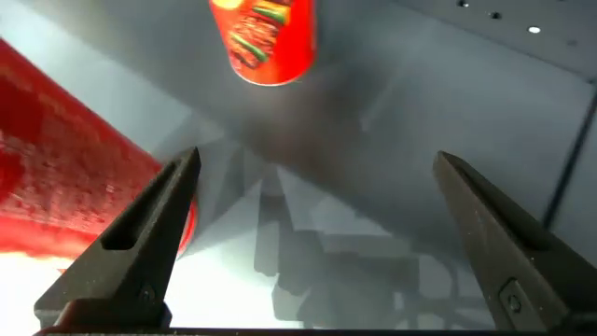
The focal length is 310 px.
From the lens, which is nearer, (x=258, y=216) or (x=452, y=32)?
(x=258, y=216)

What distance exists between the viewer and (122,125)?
0.826 feet

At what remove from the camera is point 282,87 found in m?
0.261

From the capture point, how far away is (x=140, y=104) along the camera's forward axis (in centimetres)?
26.0

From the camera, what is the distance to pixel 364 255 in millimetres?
201

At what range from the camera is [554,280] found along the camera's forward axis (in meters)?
0.068

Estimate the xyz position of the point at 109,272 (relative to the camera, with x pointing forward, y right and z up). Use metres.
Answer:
(0.070, -0.043, -0.024)

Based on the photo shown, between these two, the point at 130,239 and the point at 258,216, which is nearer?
the point at 130,239

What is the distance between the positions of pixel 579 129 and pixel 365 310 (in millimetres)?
212

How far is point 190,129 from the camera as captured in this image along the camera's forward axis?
0.248 m

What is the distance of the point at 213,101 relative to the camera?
0.846 feet

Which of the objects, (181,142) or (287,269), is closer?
(287,269)

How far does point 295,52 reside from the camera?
8.82 inches

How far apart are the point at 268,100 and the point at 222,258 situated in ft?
0.426

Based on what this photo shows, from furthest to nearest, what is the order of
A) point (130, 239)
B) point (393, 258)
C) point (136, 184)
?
point (393, 258) > point (136, 184) > point (130, 239)

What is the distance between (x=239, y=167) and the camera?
232mm

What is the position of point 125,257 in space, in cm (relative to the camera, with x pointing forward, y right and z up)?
(7.4, -4.2, -2.2)

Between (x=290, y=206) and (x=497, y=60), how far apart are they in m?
0.216

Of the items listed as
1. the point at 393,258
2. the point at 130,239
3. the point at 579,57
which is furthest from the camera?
the point at 579,57

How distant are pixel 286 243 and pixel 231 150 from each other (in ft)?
0.274

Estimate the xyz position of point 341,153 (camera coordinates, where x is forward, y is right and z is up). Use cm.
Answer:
(23.2, 3.4, 1.0)

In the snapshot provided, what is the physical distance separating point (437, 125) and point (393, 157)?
4.6 centimetres

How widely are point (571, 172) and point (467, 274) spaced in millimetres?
112
